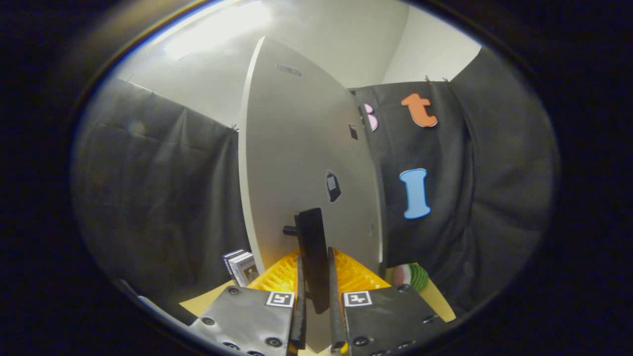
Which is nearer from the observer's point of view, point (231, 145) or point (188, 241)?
point (188, 241)

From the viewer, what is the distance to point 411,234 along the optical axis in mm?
796

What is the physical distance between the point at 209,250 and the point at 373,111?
139.8 cm

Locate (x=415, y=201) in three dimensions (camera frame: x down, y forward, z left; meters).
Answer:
(0.109, 0.788, -0.523)

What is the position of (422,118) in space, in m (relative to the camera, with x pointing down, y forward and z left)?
(-0.439, 0.740, -0.592)

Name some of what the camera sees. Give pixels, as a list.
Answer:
- yellow slatted rack [353, 277]
- white shoe cabinet door [307, 153]

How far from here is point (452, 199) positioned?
0.673 metres

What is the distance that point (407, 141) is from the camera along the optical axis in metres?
0.796

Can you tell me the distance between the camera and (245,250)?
2.430 feet

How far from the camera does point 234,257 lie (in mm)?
651

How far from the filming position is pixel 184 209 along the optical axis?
635 millimetres

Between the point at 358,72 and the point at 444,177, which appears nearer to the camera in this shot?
the point at 444,177

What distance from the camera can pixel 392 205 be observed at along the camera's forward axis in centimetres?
84.8

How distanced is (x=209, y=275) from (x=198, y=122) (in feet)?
3.629

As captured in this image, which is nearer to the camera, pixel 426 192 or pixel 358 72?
pixel 426 192

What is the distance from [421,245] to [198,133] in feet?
5.187

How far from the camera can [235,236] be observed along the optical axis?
3.011ft

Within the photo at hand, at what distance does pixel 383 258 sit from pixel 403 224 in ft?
1.680
